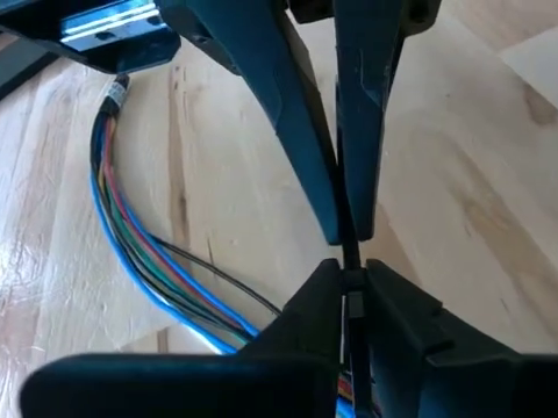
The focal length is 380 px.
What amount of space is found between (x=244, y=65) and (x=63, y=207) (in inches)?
7.69

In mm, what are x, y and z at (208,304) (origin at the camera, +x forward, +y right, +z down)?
(166, -30, 42)

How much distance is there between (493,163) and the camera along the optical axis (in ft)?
0.500

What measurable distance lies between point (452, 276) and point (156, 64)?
147mm

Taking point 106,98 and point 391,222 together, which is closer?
point 391,222

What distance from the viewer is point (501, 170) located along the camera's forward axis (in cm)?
14.9

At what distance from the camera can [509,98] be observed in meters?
0.167

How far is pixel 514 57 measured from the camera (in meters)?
0.179

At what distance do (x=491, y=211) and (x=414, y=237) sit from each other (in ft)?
0.103

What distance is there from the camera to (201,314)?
0.541 feet

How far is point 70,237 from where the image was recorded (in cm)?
22.7

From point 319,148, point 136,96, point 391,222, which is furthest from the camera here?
point 136,96

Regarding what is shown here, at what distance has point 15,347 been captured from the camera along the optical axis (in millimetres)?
195

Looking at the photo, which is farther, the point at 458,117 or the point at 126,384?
the point at 458,117

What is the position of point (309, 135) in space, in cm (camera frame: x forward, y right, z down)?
(10.1, 0.9, -2.0)

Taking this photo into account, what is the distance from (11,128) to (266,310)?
30.4 cm

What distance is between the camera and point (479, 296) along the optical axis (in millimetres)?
127
